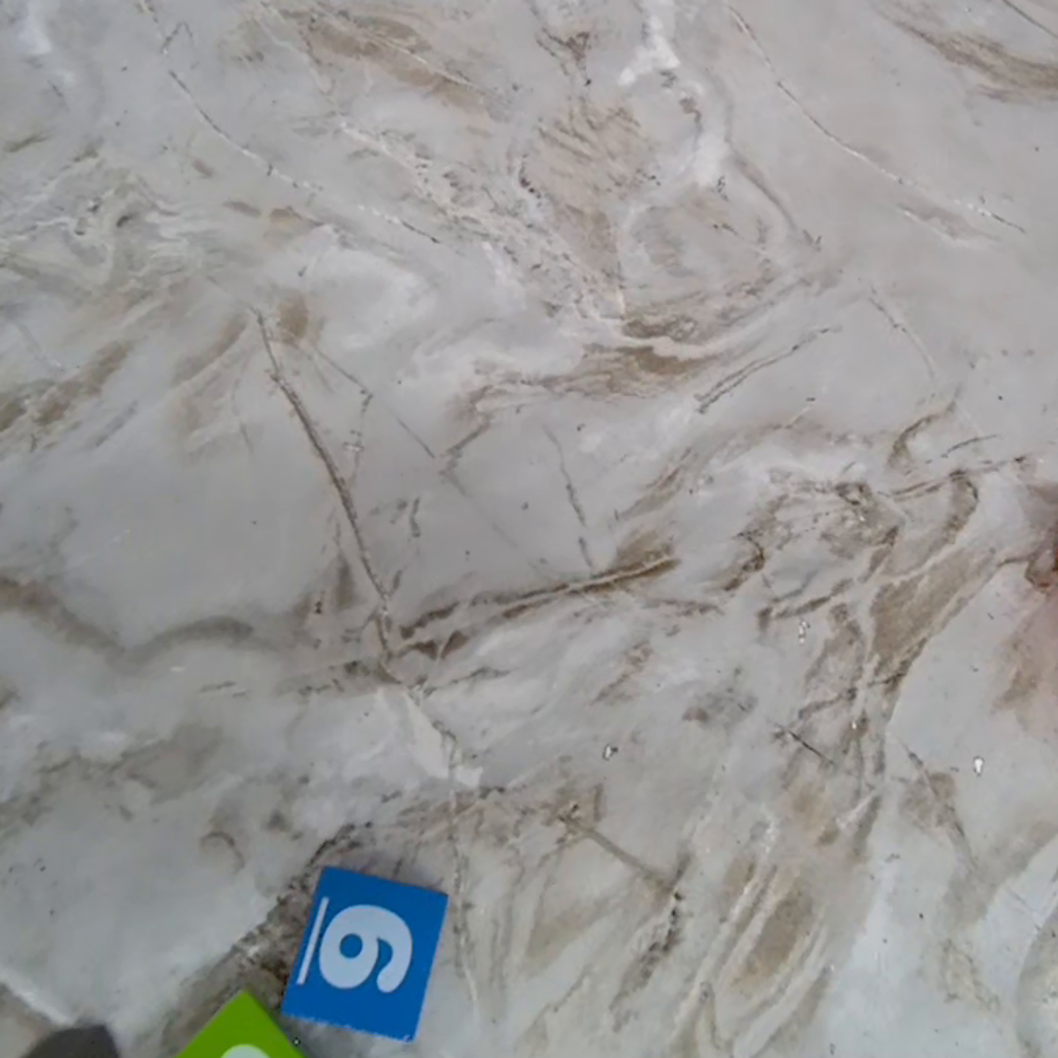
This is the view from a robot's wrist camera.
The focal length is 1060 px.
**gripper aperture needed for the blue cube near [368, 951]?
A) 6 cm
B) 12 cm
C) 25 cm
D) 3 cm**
D) 3 cm

